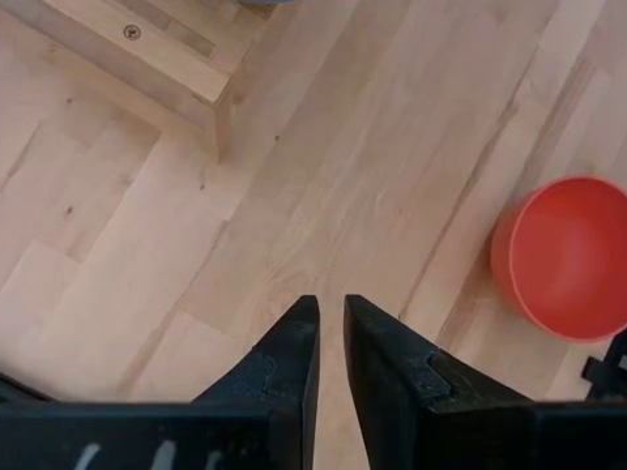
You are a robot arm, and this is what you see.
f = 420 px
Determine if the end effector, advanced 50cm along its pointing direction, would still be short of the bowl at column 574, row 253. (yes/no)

no

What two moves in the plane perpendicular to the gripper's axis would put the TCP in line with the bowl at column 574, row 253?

right 27.5cm / down 10.7cm

